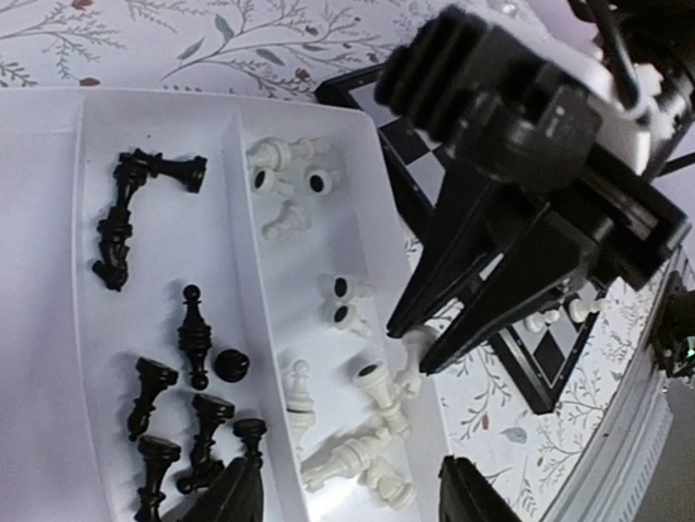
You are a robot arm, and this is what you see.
Input: How far is the surface at column 589, row 195 from where the picture was taken?
Output: 12.2 cm
Input: Which has the larger depth value, the surface at column 365, row 145 or the surface at column 168, row 422?
Output: the surface at column 365, row 145
Input: Give me the direct distance from the surface at column 408, row 387 to the surface at column 168, row 422.
Output: 12.3 cm
